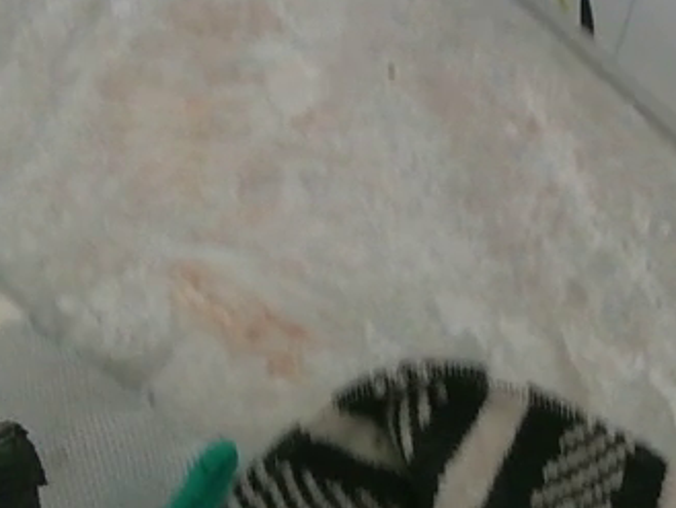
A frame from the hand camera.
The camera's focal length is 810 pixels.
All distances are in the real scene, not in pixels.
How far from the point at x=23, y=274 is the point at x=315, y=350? 90 mm
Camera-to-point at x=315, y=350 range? 227 mm
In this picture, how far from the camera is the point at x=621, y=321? 237 mm
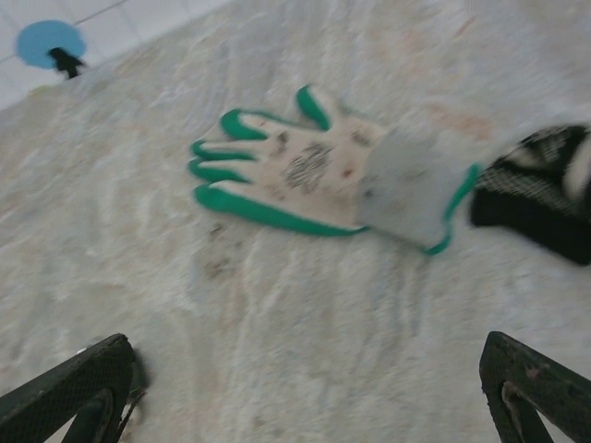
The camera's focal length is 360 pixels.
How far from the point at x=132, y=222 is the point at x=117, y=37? 321 mm
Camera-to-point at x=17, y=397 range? 63 mm
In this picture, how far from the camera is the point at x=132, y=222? 316 mm
